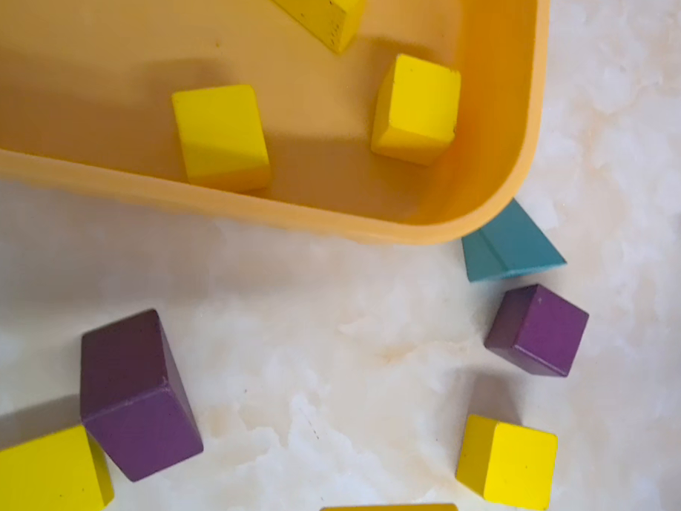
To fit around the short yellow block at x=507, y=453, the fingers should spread 3.9cm.
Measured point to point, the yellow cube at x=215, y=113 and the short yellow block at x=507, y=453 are 16.9cm apart.
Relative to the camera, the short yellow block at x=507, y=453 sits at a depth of 20.5cm.
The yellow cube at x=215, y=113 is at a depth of 18.4cm.
